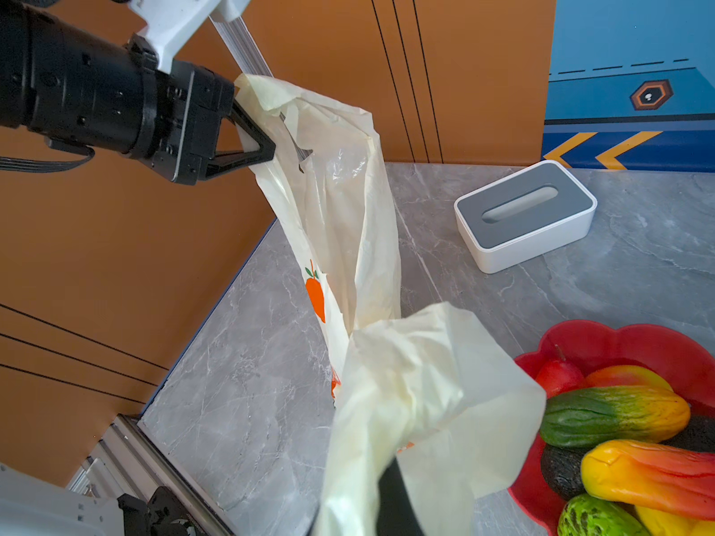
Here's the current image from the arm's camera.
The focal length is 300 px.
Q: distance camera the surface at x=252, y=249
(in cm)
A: 81.8 centimeters.
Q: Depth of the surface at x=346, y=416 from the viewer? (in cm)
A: 8.9 centimeters.
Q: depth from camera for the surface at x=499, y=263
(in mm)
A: 467 millimeters.
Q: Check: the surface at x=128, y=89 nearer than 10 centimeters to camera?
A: No.
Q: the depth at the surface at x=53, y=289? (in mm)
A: 526 millimeters.
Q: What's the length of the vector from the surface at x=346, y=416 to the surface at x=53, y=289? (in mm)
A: 667 millimeters.
